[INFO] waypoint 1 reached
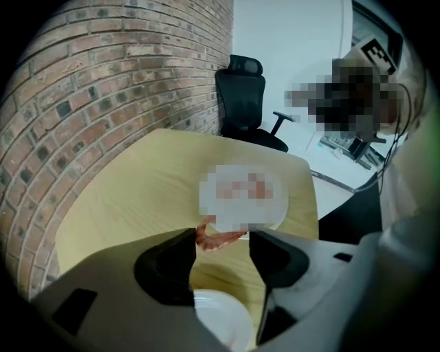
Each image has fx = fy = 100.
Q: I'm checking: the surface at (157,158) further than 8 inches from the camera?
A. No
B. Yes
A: B
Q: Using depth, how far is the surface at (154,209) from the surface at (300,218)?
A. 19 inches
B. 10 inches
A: B
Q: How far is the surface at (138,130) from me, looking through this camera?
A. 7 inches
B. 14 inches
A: B
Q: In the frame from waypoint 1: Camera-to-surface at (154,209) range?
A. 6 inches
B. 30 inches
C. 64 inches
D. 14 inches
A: A
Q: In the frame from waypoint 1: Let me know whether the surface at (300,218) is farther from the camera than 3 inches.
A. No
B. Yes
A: B
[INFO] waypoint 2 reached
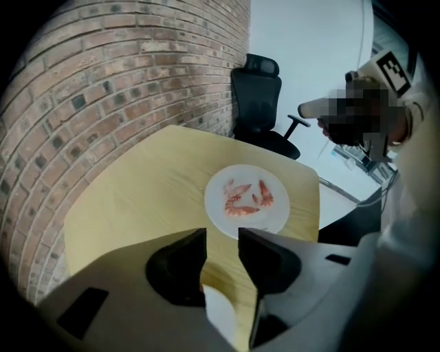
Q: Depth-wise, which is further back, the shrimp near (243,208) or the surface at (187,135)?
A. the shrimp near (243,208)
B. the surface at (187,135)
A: B
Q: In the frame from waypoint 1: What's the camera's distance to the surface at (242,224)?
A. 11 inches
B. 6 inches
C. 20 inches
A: B
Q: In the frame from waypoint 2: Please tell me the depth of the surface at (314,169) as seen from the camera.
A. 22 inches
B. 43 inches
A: B
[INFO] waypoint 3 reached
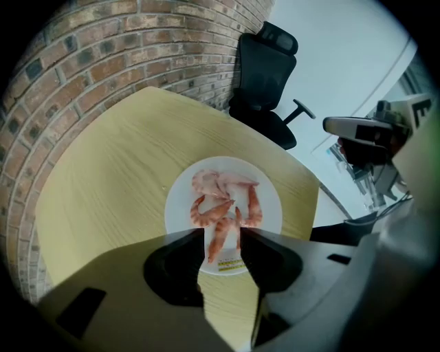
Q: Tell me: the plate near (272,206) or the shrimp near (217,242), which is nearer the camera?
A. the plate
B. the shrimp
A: B
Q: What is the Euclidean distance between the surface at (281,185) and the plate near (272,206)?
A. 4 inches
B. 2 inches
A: B
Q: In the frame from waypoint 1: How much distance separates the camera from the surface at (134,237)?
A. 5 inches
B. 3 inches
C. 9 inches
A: A
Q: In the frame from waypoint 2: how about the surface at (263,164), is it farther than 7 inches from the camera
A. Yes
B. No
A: A
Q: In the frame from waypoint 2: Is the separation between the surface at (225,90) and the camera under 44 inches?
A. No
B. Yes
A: B
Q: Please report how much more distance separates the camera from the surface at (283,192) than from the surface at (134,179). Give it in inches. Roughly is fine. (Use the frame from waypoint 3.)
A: 1 inch
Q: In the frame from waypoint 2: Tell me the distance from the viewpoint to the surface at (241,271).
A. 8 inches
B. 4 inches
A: B
